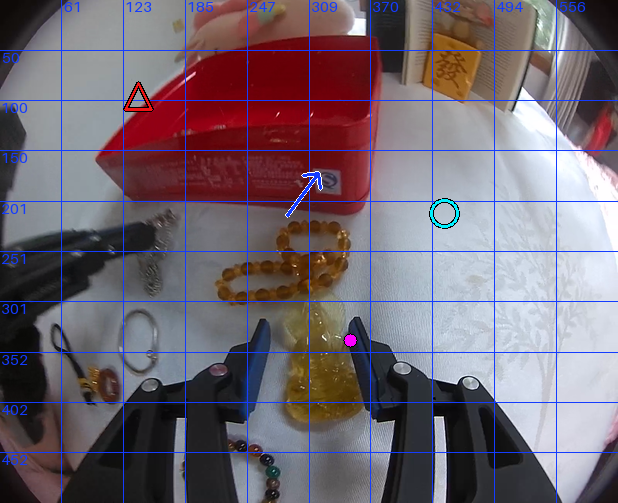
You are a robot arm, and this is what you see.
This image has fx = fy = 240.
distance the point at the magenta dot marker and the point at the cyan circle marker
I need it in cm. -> 10.8 cm.
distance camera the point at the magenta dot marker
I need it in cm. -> 10.9 cm.
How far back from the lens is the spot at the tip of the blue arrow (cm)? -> 12.3 cm.
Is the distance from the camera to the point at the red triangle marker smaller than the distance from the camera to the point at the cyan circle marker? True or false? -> False.
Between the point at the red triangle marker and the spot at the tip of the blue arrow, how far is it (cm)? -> 77.3 cm.
